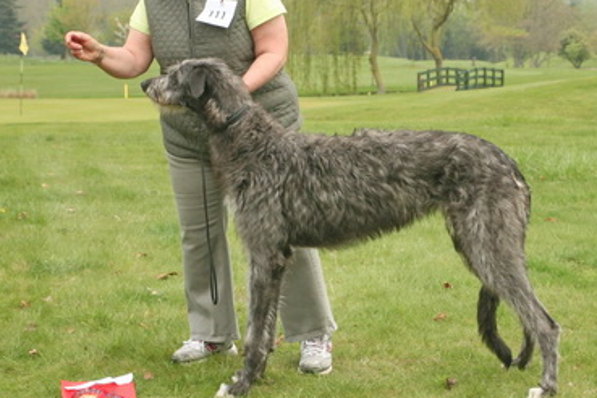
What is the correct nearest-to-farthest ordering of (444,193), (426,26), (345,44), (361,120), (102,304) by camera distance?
(444,193) → (102,304) → (361,120) → (345,44) → (426,26)

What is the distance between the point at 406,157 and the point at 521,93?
2717cm

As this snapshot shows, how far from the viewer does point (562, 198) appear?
1134 centimetres

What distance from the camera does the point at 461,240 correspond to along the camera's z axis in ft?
16.8

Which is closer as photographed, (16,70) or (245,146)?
(245,146)

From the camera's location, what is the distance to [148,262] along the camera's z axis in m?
8.50

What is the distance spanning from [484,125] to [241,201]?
54.6 ft

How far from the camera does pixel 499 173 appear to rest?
16.4 feet

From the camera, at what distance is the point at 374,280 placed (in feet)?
25.1

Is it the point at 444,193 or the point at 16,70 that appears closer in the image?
the point at 444,193

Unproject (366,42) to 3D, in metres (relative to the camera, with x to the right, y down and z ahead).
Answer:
(3.58, -8.23, 48.77)

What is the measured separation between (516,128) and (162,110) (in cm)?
1605

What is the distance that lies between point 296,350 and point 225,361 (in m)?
0.51

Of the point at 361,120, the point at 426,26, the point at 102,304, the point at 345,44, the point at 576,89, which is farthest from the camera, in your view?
the point at 426,26

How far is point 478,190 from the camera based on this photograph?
500cm

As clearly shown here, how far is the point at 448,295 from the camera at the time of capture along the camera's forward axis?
283 inches

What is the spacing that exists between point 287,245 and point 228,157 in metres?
0.60

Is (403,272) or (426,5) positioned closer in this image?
(403,272)

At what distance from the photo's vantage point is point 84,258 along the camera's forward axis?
27.9ft

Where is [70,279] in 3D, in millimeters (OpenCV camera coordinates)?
(-1923, 674, 7919)

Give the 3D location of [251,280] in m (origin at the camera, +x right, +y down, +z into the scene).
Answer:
(-0.27, 0.47, 5.38)

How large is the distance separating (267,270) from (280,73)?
4.12 ft

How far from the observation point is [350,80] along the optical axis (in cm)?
4776
